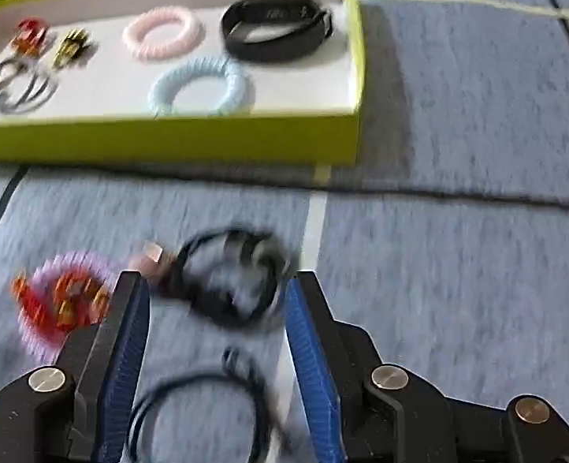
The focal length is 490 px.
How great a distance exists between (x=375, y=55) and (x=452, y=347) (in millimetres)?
170

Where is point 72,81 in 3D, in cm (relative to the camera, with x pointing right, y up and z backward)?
(-13.0, 9.1, -26.9)

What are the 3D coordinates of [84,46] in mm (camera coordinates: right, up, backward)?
(-130, 120, -284)

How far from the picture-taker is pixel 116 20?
1.007ft

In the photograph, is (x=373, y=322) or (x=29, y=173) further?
(x=29, y=173)

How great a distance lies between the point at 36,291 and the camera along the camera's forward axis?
18.1cm

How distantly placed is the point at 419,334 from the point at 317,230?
60 mm

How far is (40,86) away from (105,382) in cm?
25.6

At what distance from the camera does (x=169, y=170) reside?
223 mm

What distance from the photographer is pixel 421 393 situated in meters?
0.080

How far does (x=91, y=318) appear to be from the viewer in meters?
0.180

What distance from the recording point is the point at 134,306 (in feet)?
0.343

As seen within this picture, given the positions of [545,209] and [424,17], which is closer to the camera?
[545,209]

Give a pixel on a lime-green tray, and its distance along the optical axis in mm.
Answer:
(131, 140), 210 mm

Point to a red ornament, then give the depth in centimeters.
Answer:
(58,298), 18.1 centimeters

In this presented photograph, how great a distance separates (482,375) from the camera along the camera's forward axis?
0.525 ft

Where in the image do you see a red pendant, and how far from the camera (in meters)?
(202, 416), 0.161 meters

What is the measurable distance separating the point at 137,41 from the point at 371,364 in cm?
26.4

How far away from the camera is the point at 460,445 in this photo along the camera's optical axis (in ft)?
0.245

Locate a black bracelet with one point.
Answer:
(229, 275)

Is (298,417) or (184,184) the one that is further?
(184,184)
